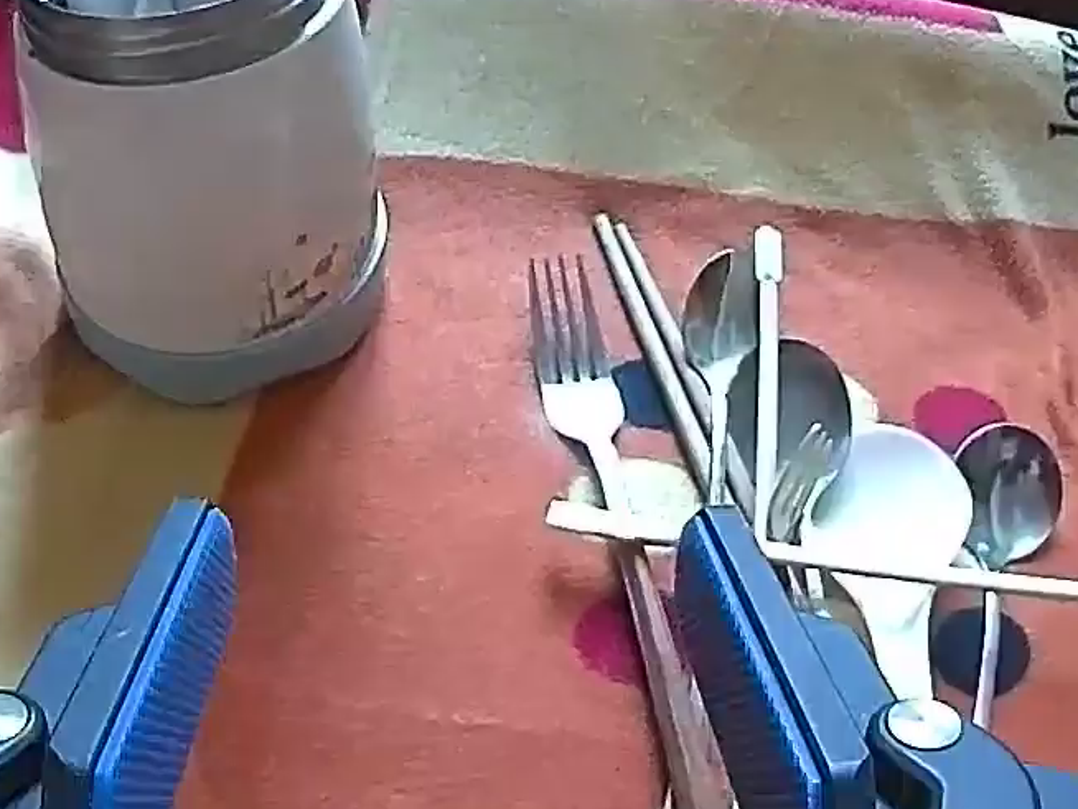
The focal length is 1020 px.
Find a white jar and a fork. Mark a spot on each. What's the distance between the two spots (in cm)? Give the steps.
White jar: at (201, 152), depth ~ 23.9 cm
Fork: at (567, 351), depth ~ 31.7 cm
Difference across the image ~ 11.0 cm
Depth difference = 31.7 - 23.9 = 7.8 cm
Straight-line distance = sqrt(difference across the image**2 + depth difference**2) = sqrt(11.0**2 + 7.8**2) = 13.5 cm
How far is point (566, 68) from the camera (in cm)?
37.0
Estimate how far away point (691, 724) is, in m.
0.234
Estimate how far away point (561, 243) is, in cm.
34.7
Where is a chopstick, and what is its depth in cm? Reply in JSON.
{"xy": [567, 516], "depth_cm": 27.5}
